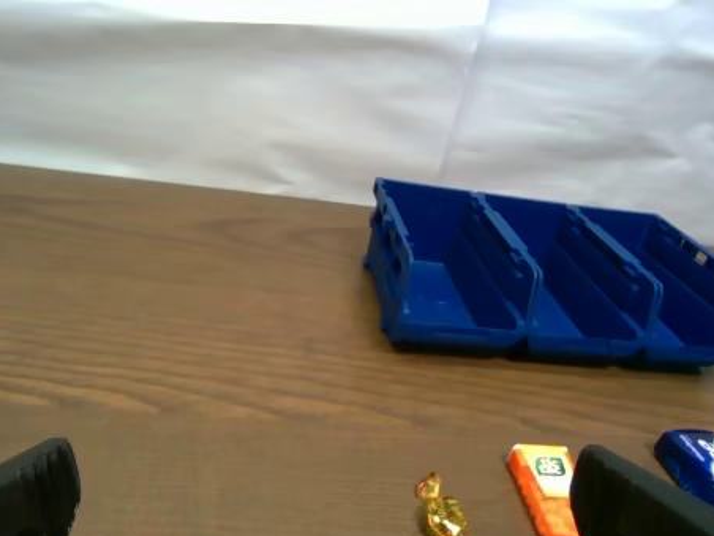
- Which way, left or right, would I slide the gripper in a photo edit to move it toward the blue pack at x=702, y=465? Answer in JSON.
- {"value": "right"}
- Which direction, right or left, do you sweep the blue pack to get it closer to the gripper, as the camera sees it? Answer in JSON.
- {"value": "left"}
